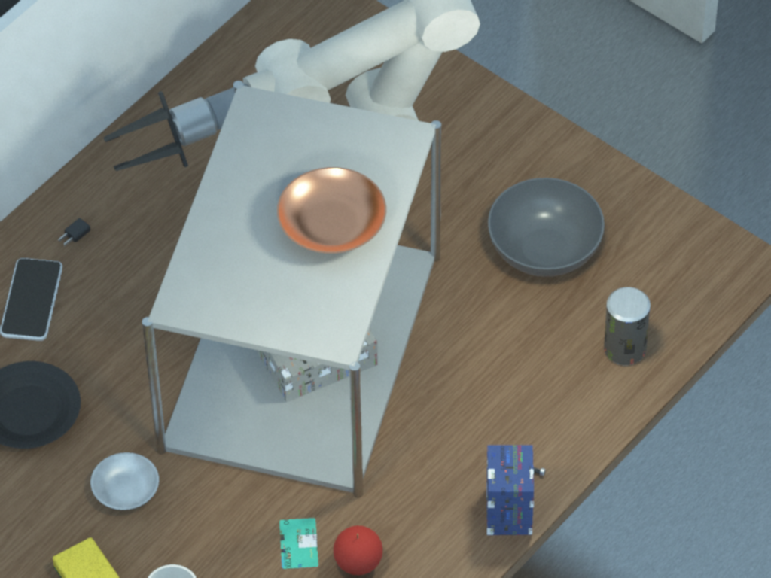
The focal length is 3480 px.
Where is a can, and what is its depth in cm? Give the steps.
Pixel: (626, 326)
Opposite edges: (606, 324), (648, 327)
Size in pixels = sqrt((648 - 606)^2 + (327 - 324)^2) = 42 px
Physical size: about 6.4 cm
Depth = focal length * physical size / size in pixels = 3480 * 6.4 / 42 = 530.3 cm
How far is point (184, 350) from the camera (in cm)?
539.8
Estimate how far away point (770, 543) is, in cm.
596.4
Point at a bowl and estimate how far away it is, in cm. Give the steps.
Pixel: (546, 226)
Opposite edges: (489, 227), (603, 227)
Size in pixels = 603 - 489 = 114 px
Physical size: about 18.0 cm
Depth = focal length * physical size / size in pixels = 3480 * 18.0 / 114 = 549.5 cm
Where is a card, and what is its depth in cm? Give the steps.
Pixel: (298, 543)
Opposite edges: (281, 544), (316, 542)
Size in pixels = sqrt((316 - 281)^2 + (544 - 542)^2) = 35 px
Physical size: about 5.3 cm
Depth = focal length * physical size / size in pixels = 3480 * 5.3 / 35 = 527.0 cm
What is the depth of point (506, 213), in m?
5.514
